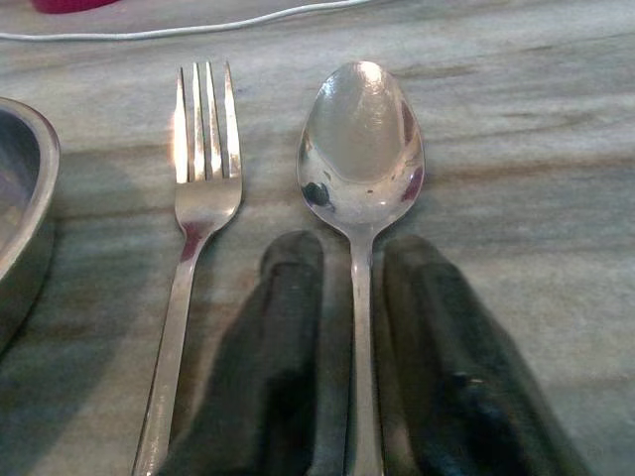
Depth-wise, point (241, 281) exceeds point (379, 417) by 2.9 cm.
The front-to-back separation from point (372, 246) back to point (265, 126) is 4.9 cm.
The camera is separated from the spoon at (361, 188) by 12.1 cm.
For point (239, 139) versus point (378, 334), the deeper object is point (239, 139).
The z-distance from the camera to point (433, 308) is 7.3 cm.
